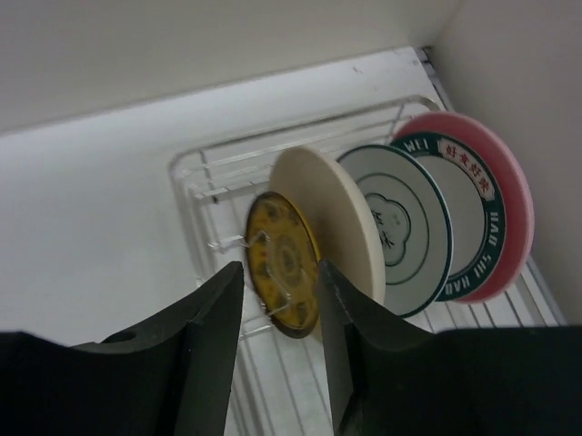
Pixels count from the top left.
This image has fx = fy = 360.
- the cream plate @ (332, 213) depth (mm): 299
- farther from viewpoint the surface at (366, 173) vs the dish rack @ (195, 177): dish rack @ (195, 177)
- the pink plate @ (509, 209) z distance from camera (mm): 298
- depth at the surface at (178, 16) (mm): 384
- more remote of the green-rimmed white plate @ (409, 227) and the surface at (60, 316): surface at (60, 316)
